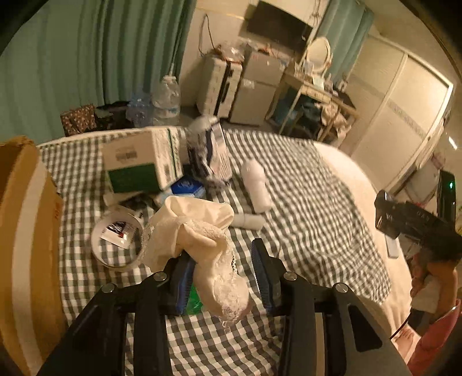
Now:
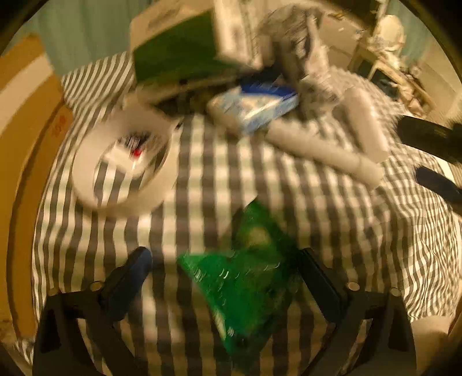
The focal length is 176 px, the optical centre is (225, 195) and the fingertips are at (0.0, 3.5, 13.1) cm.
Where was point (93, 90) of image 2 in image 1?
[69, 175]
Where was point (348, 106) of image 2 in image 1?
[242, 178]
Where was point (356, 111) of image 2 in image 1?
[247, 181]
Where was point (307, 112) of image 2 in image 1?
[212, 193]
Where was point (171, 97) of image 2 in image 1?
[133, 197]
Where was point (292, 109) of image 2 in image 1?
[203, 194]
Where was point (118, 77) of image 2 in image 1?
[87, 165]
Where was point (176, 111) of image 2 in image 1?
[137, 206]
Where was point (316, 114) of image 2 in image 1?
[218, 192]
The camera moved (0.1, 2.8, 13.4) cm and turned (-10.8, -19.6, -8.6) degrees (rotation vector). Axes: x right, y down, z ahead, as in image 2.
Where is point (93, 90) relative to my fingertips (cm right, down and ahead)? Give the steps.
Match in image 1: (69, 175)
Lens distortion: too large to triangulate
Depth by eye ≈ 16.4 cm
Right of the camera ≈ -19.1 cm
Down from the camera ≈ -15.0 cm
Offset = (right, down, depth) − fingertips = (-19.1, -15.0, 16.4) − (0.0, 3.5, 13.1) = (-19.1, -18.5, 3.3) cm
Between the fingers? no
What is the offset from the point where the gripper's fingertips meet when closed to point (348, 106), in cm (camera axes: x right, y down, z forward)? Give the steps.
Match in image 1: (242, 178)
Lens distortion: too large to triangulate
Depth by eye ≈ 15.0 cm
Right of the camera ≈ 14.5 cm
Down from the camera ≈ -10.5 cm
Offset = (right, down, depth) − fingertips = (14.5, -10.5, 15.0) − (0.0, 3.5, 13.1) = (14.5, -14.0, 1.9) cm
Between the fingers? no
